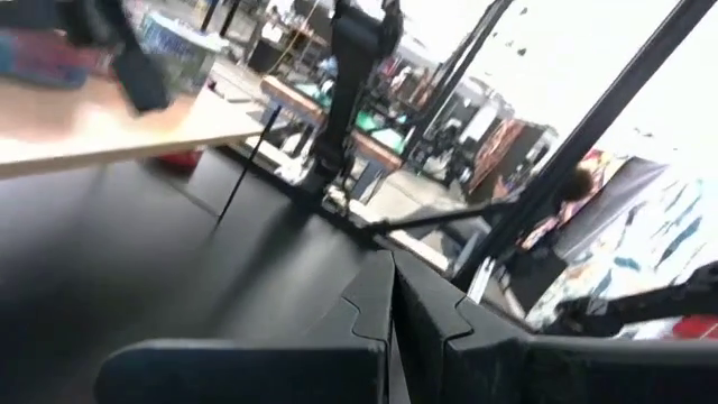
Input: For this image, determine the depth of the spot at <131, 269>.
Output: The camera is 37.0 centimetres from the spot at <131, 269>.
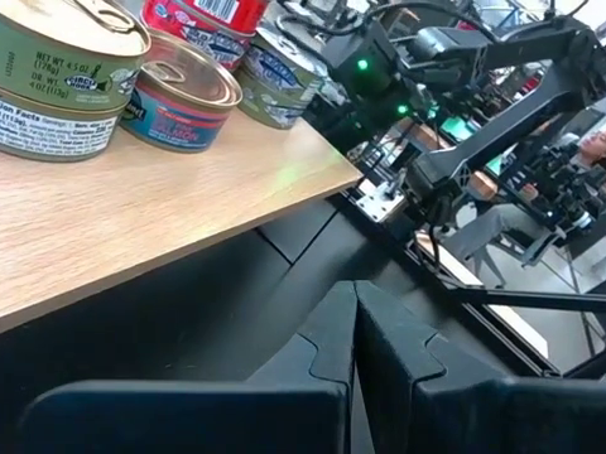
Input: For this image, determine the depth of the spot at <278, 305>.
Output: The camera is 45.1 centimetres from the spot at <278, 305>.
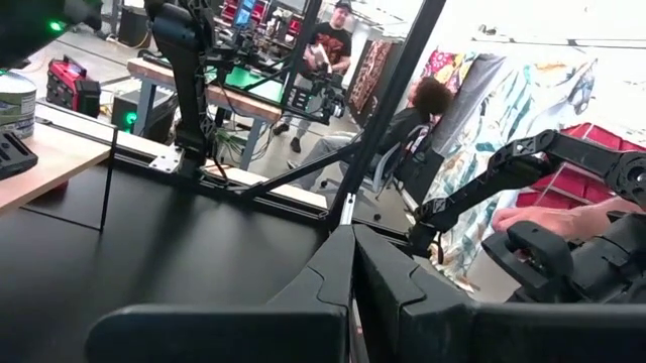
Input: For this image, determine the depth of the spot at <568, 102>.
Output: The camera is 220.9 centimetres from the spot at <568, 102>.
